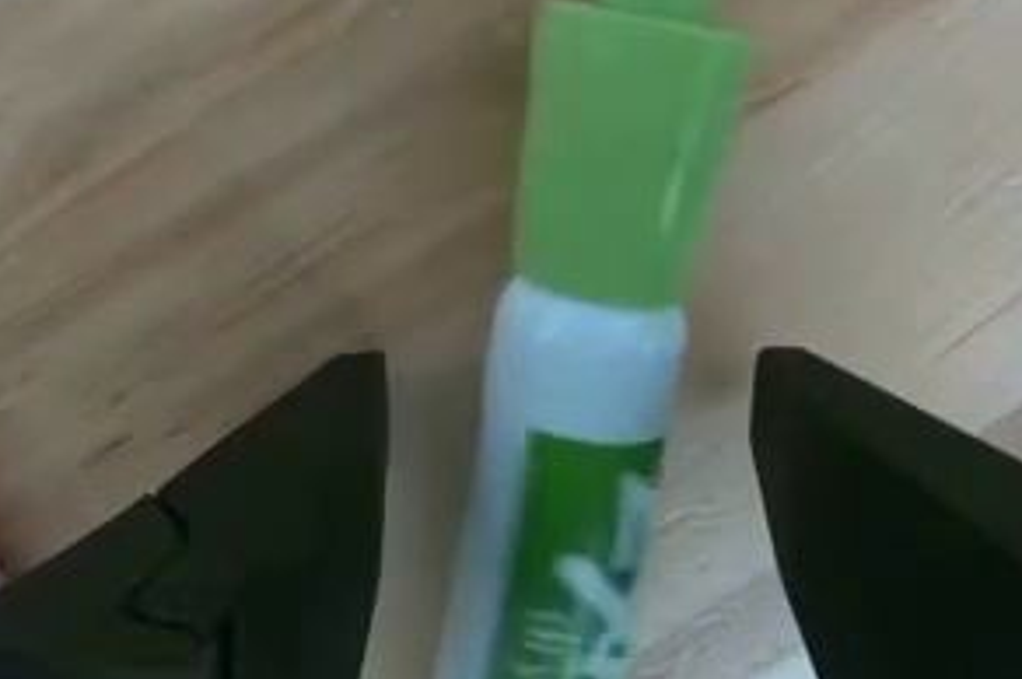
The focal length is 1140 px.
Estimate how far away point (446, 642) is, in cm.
9.3
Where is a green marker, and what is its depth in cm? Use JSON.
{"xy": [582, 393], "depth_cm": 8.3}
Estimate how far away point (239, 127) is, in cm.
8.5
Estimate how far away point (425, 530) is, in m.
0.093
